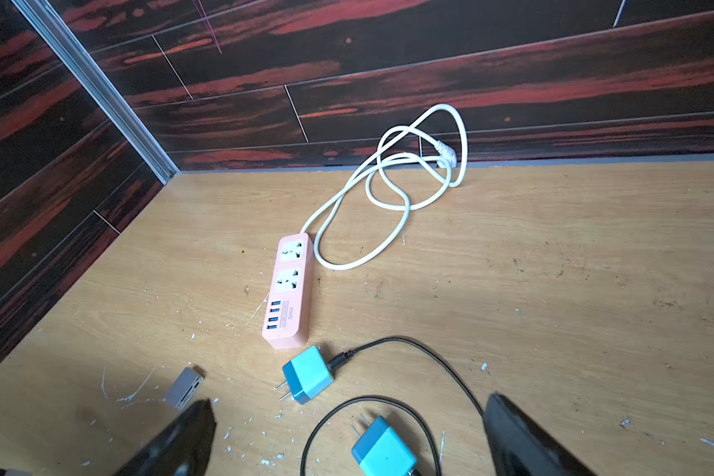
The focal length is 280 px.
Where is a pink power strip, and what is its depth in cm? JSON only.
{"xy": [284, 331], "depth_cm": 34.4}
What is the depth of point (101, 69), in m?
0.594
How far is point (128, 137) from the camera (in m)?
0.672
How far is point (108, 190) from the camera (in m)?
0.660
